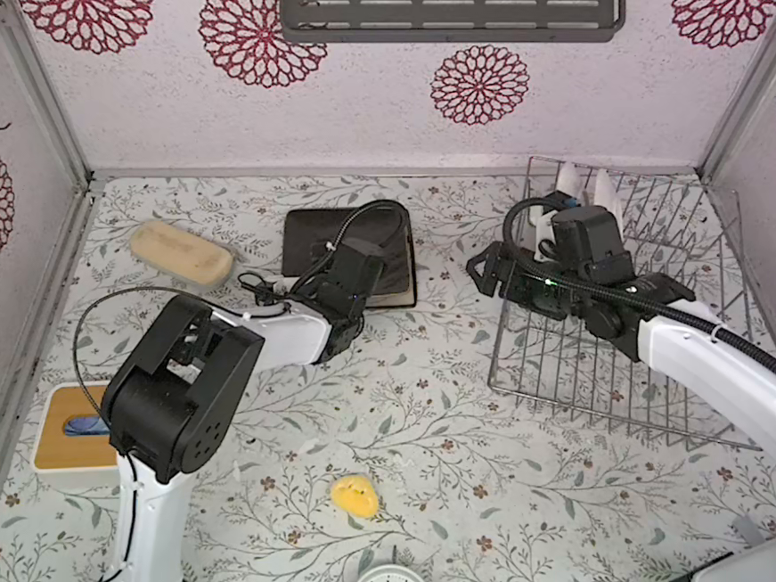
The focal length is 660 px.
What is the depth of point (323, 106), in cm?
116.7
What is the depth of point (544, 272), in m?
0.760
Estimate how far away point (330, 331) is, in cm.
74.3
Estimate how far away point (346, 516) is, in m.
0.852
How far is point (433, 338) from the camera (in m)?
1.025
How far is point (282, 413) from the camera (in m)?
0.941
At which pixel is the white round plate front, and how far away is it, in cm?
(569, 175), 100.8 cm
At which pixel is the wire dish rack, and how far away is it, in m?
(695, 233), 1.150 m
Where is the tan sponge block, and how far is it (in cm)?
(165, 247), 107.6 cm
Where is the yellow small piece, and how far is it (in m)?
(355, 494), 0.840 m
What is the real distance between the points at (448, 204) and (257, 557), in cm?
65.6
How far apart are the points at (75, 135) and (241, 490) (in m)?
0.715
